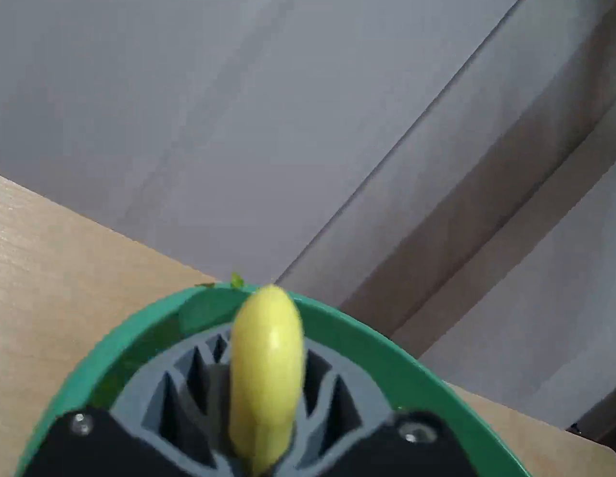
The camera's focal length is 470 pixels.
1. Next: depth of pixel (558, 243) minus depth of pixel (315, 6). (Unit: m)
Pixel (558, 243) is 0.7m farther back.
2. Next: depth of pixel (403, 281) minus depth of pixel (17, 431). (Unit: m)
Pixel (403, 281) is 1.8m farther back.
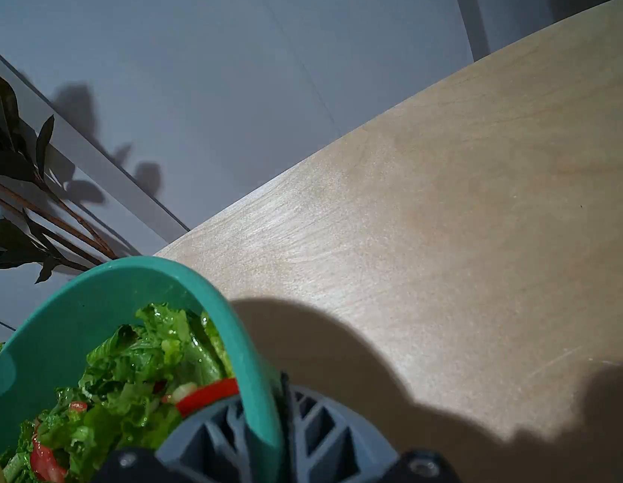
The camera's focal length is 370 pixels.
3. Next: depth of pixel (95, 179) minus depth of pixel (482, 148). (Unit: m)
Pixel (95, 179) is 1.0m farther back.
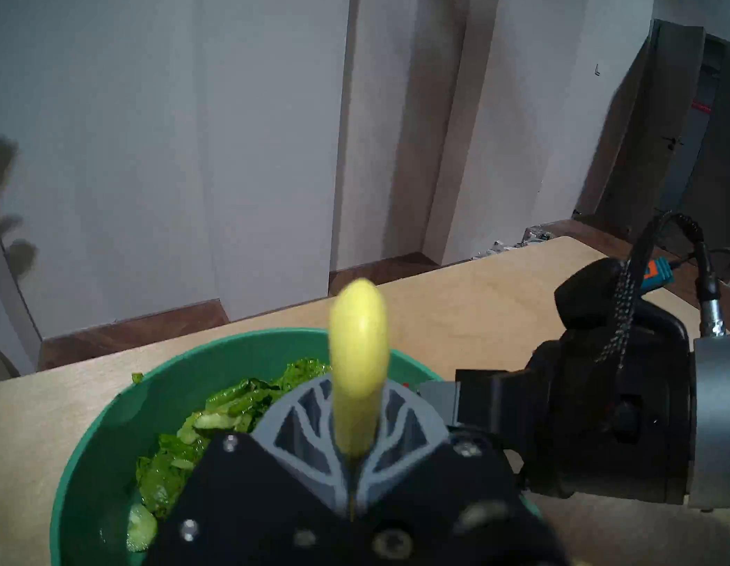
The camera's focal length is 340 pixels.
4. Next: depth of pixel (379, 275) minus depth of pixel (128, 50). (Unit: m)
Pixel (379, 275) is 1.0m farther back.
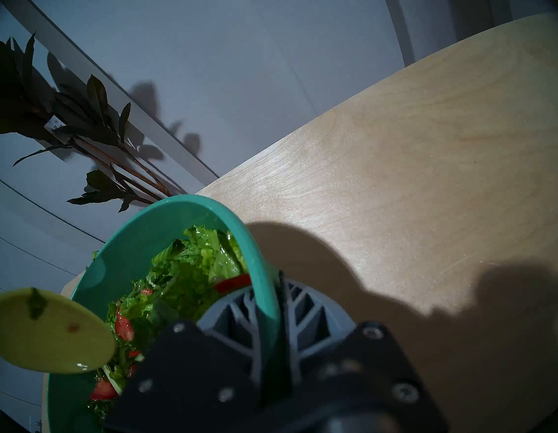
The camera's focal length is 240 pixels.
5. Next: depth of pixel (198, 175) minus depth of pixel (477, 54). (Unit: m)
Pixel (198, 175) is 1.3m farther back.
